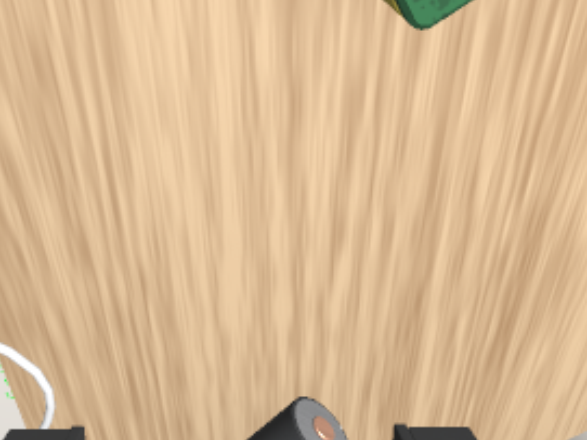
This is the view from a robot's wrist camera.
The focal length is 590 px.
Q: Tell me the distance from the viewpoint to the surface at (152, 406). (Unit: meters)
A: about 0.195 m
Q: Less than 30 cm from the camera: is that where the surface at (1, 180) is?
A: yes
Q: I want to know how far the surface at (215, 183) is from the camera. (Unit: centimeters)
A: about 15.5 cm
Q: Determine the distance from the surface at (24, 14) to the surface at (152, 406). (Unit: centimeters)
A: about 12.8 cm
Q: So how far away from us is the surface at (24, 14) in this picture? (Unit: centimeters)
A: about 12.8 cm
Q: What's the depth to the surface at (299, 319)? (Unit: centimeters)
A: about 18.2 cm
